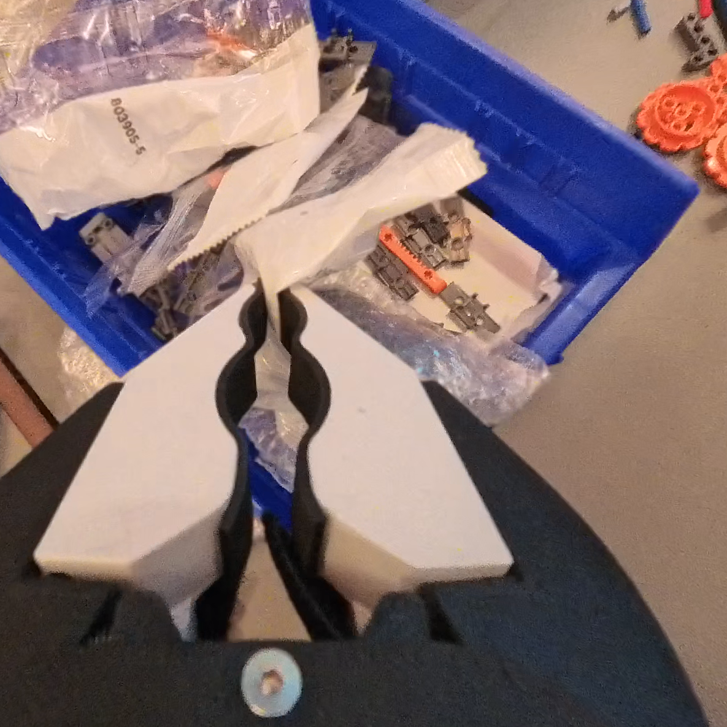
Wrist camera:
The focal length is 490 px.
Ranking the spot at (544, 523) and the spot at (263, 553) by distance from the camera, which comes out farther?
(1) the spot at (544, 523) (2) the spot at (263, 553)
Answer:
(2)
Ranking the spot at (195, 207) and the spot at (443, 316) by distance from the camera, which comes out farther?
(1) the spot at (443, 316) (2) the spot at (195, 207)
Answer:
(1)
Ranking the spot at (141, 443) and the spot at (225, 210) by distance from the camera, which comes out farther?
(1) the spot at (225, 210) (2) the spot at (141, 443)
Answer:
(1)
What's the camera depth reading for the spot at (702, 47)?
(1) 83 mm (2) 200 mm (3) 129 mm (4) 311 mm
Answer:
(4)
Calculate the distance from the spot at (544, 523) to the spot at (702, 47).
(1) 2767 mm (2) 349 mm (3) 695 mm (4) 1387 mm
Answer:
(2)
